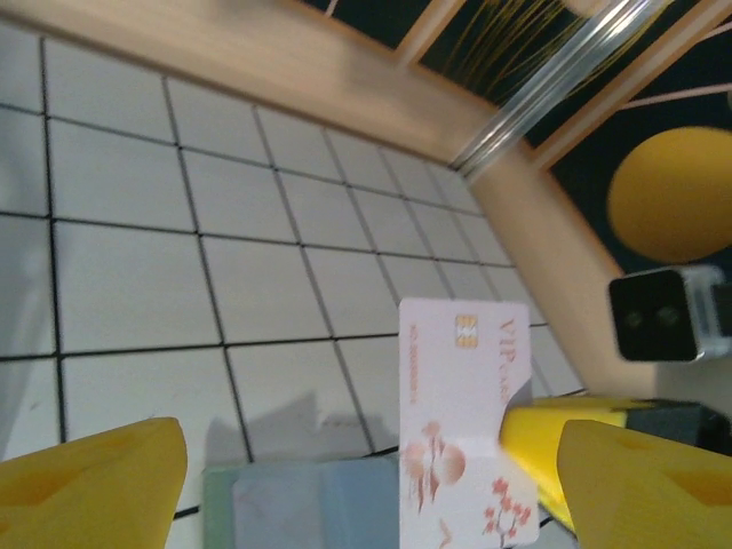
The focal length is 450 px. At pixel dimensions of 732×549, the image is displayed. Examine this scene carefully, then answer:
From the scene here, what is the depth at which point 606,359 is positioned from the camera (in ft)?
2.12

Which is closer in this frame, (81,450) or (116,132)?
(81,450)

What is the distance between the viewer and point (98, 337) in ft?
0.90

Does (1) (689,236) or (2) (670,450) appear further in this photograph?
(1) (689,236)

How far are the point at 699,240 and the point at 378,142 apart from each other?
1.479 feet

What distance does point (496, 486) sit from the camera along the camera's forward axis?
0.16 metres

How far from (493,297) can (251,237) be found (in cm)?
34.5

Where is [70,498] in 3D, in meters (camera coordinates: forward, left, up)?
(0.062, 0.040, -0.030)

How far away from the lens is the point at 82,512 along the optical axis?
62 millimetres

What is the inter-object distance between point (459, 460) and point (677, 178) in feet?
2.02

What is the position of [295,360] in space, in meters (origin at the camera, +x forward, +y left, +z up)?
(0.352, 0.053, -0.065)

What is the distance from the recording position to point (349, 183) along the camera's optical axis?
0.55 metres

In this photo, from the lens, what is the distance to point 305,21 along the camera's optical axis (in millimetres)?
497

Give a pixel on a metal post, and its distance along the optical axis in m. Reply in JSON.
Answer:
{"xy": [572, 80], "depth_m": 0.689}

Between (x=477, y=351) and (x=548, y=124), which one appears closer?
(x=477, y=351)

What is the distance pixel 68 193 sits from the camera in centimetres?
31.5

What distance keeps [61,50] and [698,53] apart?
0.74m

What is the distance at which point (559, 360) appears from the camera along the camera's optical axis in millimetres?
615
